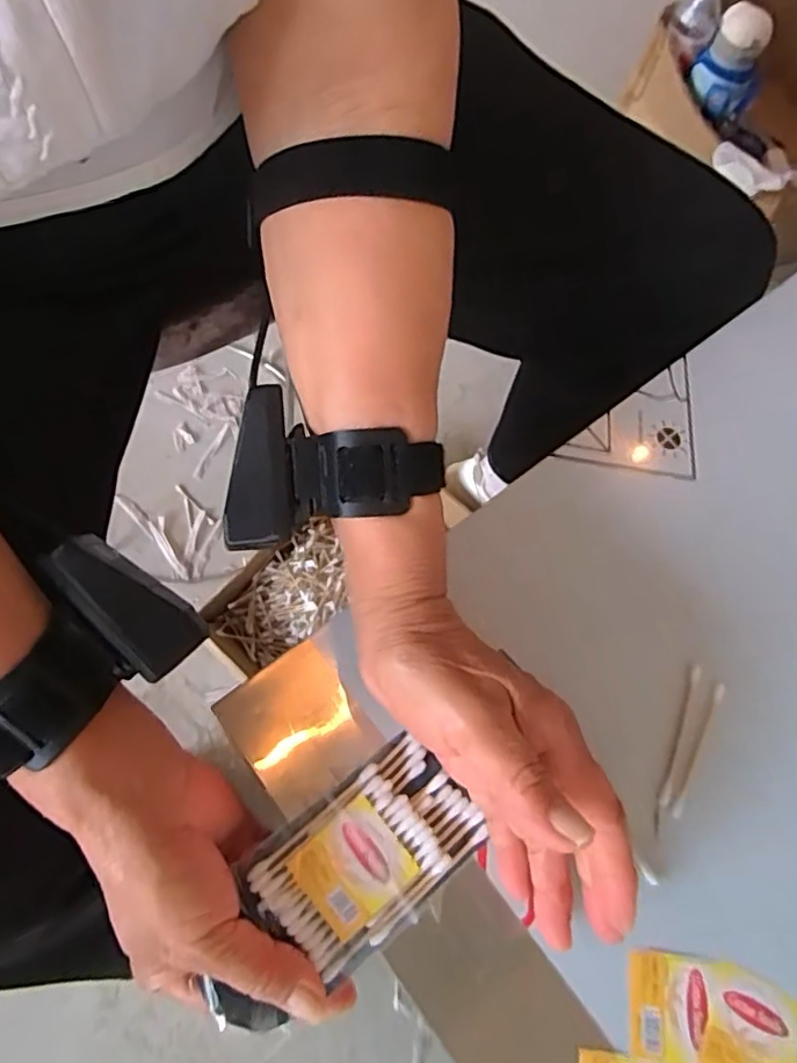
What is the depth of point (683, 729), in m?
0.318
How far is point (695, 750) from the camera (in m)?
0.313
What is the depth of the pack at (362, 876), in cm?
28.5
